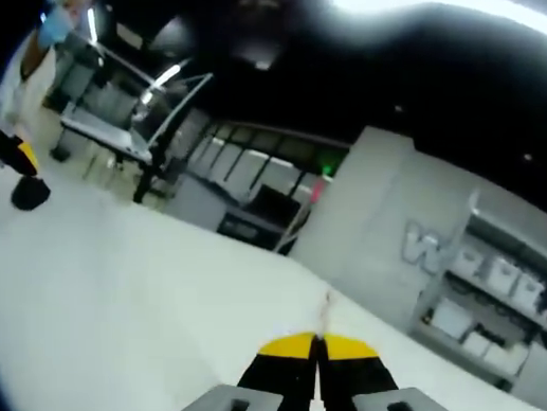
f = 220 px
1. Does the spot at pixel <409, 139> sit beyond the 300cm mark from the camera? Write 1 for yes and 0 for no.
0
2. Range to the spot at pixel <295, 170>?
Measured from the camera, the spot at pixel <295, 170> is 315cm away.
3. What's the camera depth reading for the spot at pixel <222, 382>?
The distance between the lens and the spot at pixel <222, 382> is 14cm.
4. Depth estimate for the spot at pixel <412, 160>, please.
From the viewpoint of this photo, the spot at pixel <412, 160> is 201cm away.
